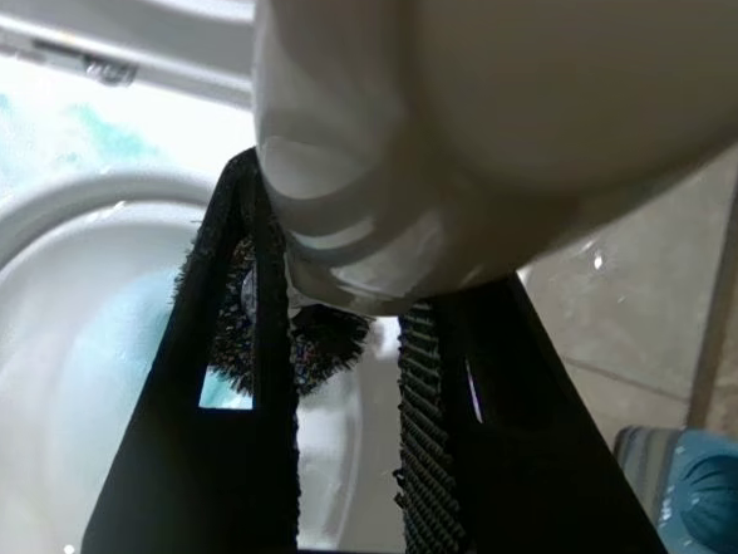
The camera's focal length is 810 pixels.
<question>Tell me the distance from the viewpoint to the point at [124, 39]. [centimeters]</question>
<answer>43.2 centimeters.</answer>
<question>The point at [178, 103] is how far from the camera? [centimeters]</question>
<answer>48.1 centimeters.</answer>
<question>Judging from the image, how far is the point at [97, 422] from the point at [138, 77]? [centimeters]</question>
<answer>27.6 centimeters.</answer>
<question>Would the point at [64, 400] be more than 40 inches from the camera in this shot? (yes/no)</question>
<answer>No.</answer>
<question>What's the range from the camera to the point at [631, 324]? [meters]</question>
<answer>0.902 meters.</answer>
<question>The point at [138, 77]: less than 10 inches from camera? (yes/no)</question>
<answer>No.</answer>
